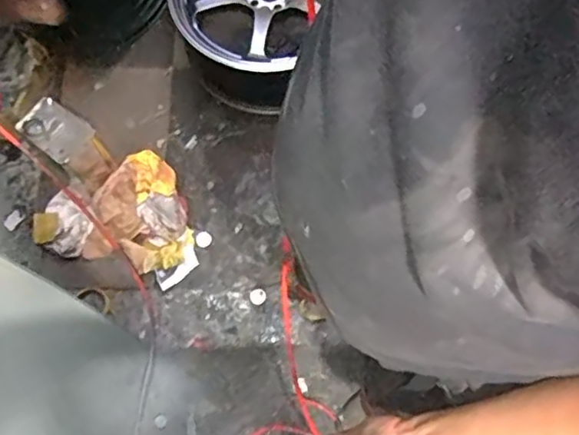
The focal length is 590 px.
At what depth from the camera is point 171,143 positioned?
159.7cm

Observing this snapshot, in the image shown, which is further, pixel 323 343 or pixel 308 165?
pixel 323 343

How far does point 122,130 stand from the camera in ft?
5.315

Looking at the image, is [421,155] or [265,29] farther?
[265,29]

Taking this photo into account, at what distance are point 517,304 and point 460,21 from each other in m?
0.147

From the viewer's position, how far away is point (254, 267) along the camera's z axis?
4.835 feet

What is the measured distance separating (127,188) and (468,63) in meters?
1.319

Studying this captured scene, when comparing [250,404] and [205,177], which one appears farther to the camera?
[205,177]

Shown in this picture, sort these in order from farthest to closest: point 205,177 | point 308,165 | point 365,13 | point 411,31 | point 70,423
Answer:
1. point 205,177
2. point 70,423
3. point 308,165
4. point 365,13
5. point 411,31

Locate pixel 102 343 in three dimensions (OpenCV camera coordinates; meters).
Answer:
(-0.460, 0.311, 1.451)

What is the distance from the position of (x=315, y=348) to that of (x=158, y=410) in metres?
0.396

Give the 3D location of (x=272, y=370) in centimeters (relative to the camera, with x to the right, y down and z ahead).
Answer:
(-4.2, 36.9, 142.0)

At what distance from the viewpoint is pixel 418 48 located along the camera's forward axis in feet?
0.864

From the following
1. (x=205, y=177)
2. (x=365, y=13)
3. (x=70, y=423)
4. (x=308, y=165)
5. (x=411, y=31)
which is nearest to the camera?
(x=411, y=31)

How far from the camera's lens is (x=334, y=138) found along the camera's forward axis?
1.123 ft

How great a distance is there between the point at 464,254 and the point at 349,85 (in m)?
0.108

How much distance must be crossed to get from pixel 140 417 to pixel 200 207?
530 mm

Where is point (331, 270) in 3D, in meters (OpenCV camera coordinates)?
(0.028, 0.036, 0.396)

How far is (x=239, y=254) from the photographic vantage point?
1.484 meters

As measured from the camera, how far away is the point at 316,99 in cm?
35.0

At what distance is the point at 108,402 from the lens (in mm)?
1393

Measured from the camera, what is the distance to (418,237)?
12.21 inches

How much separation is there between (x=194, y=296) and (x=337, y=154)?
3.832 feet
